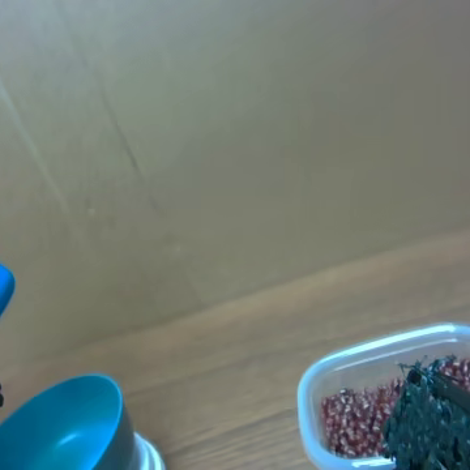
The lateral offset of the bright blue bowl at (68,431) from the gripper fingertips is 14.2 cm to the left.
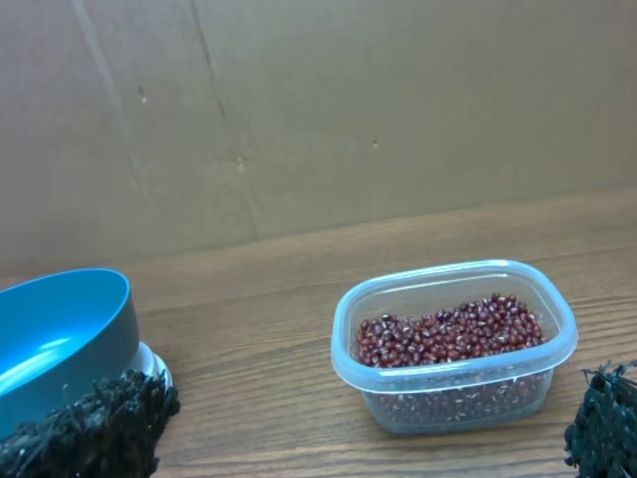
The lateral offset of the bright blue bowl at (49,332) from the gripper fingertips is 29.1 cm to the left.
